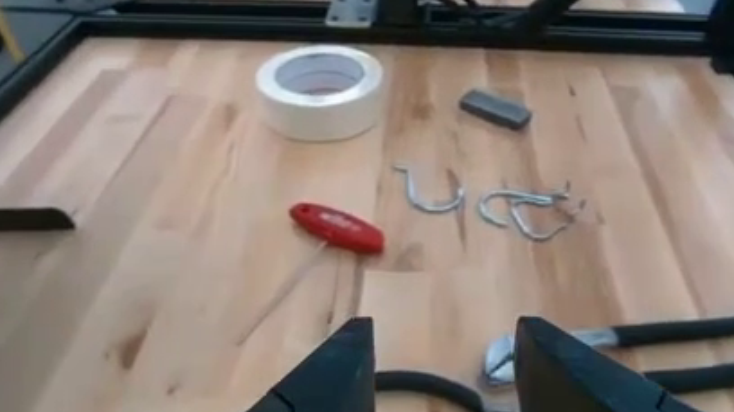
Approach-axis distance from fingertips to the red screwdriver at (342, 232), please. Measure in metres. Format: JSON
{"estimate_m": 0.300}
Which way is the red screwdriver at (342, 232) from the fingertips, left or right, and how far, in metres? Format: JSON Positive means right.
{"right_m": -0.052}
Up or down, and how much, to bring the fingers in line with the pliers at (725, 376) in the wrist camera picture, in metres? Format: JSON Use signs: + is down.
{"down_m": 0.129}
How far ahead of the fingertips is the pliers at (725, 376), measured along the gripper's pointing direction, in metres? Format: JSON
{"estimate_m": 0.196}
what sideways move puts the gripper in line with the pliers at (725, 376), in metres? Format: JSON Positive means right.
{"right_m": 0.179}
